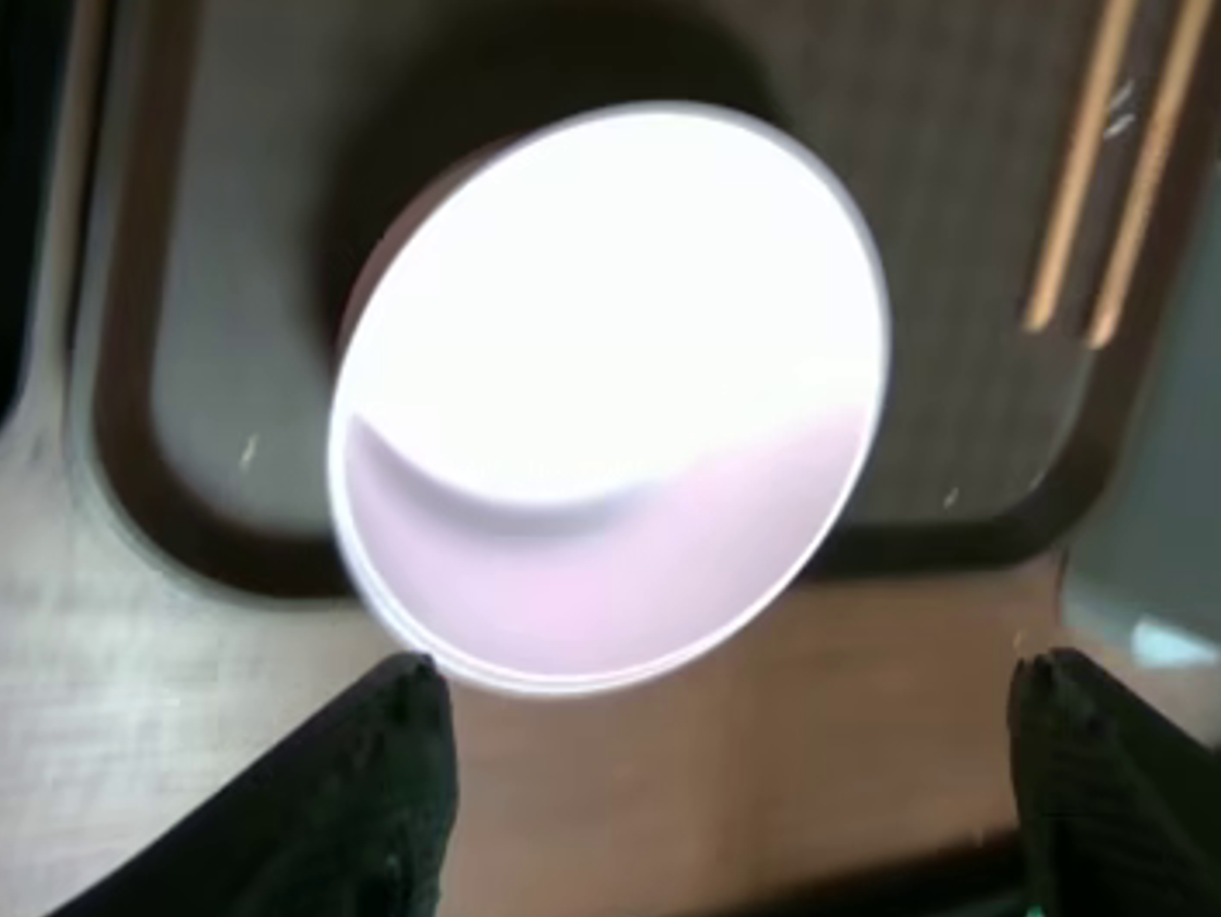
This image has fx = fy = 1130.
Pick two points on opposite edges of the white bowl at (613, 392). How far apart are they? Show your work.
Physical size ≈ 11.9 cm
Edge pixels: (608, 112), (608, 686)
Size in pixels = 686 - 112 = 574 px
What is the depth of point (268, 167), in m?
0.216
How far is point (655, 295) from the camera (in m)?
0.257
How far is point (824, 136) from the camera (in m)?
0.283
